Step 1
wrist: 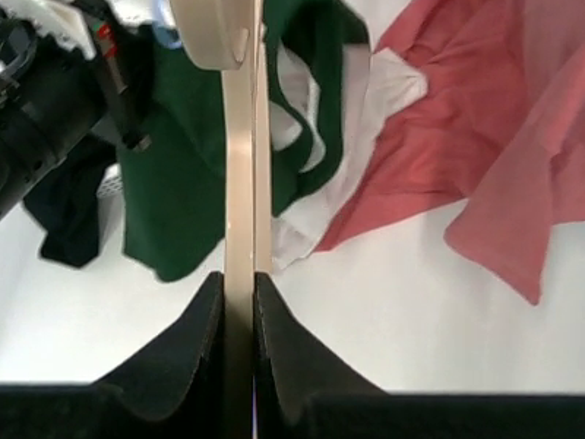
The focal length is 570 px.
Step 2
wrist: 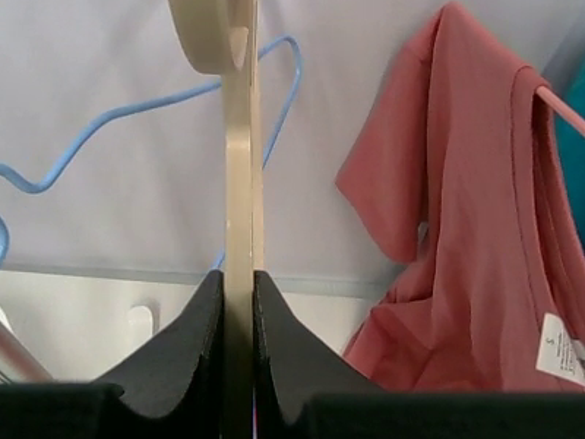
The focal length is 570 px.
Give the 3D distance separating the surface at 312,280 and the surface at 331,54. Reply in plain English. Estimated: 323 mm.
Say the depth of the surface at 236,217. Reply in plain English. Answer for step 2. Roughly 125 mm from the viewpoint.
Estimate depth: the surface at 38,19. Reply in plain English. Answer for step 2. About 402 mm from the camera.
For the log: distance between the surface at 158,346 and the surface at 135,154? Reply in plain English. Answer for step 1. It comes to 310 mm.
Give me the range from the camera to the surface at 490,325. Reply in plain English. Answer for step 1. Roughly 595 mm from the viewpoint.
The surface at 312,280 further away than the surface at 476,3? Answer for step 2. yes
